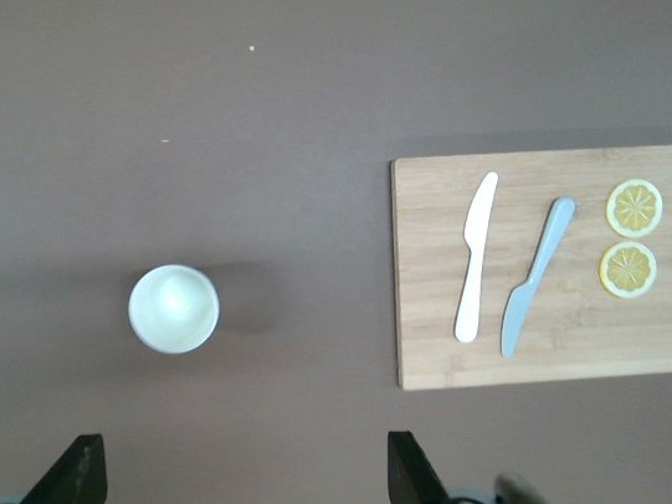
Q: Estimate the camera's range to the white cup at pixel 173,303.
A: Roughly 43.4 centimeters from the viewpoint.
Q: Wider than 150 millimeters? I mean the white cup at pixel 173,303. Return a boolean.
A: false
